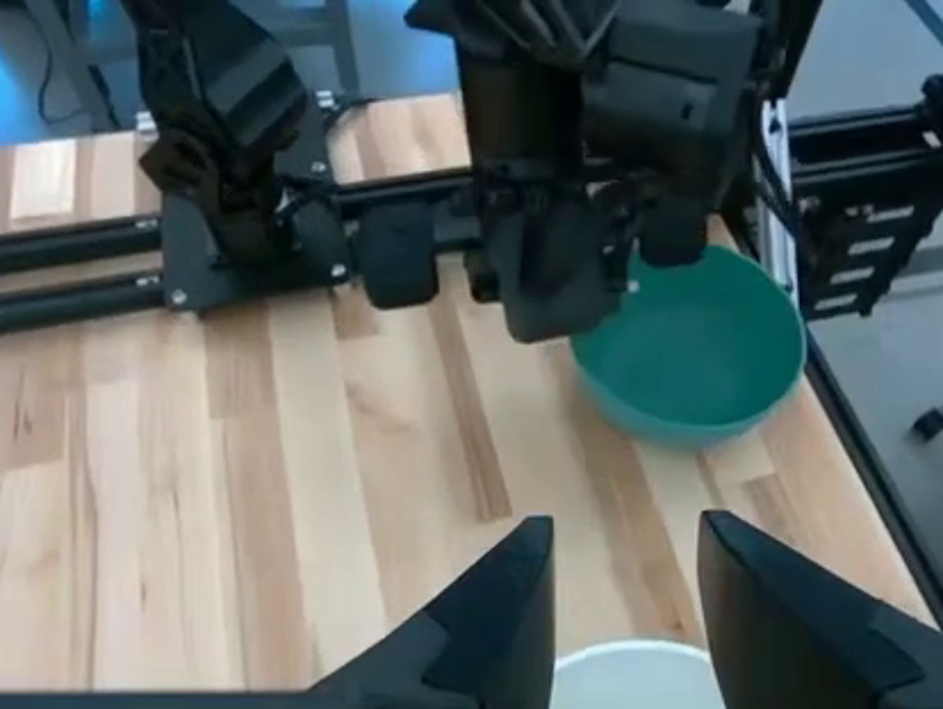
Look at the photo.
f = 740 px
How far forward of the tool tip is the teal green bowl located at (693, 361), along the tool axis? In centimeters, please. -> 39.7 centimeters
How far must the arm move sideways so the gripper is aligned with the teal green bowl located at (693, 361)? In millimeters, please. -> 83 millimeters to the right
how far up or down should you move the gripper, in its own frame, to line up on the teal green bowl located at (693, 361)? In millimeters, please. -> 82 millimeters down
